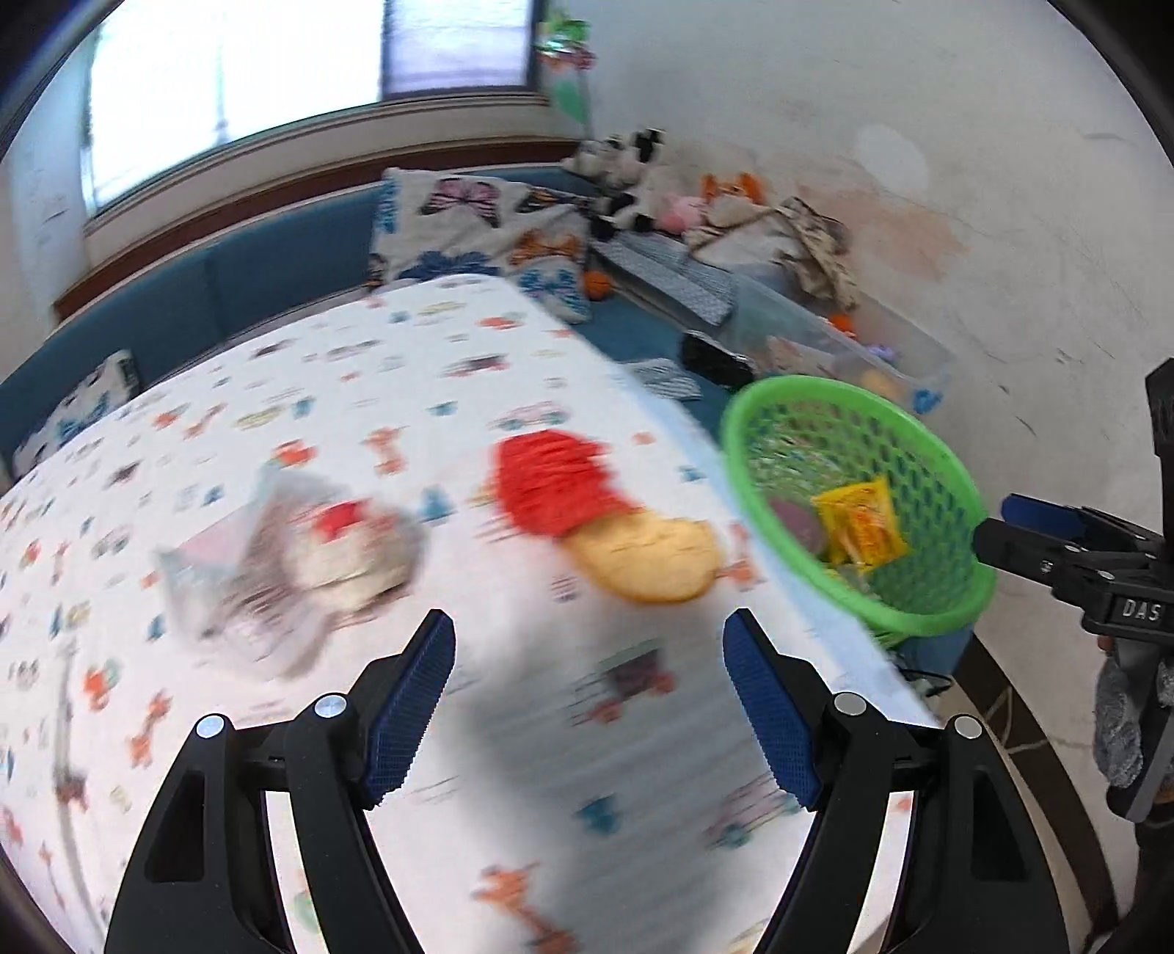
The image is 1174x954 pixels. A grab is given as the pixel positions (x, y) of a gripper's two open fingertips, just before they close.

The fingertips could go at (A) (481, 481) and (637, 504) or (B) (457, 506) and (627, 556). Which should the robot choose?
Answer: A

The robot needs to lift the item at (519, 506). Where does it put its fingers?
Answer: [[484, 476], [635, 513]]

